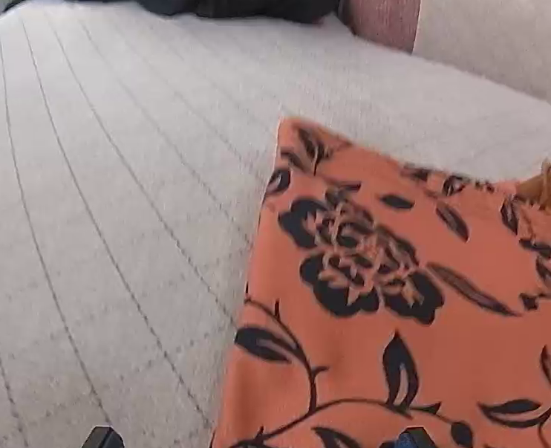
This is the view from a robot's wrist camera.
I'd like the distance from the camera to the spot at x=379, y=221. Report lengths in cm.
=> 23.2cm.
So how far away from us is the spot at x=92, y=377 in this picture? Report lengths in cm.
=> 16.6cm.
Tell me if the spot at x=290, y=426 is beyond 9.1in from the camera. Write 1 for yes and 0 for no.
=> 0
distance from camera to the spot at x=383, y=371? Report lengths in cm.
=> 16.2cm.
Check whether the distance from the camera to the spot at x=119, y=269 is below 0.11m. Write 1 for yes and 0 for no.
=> 0
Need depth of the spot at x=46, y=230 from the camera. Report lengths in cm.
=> 23.0cm.
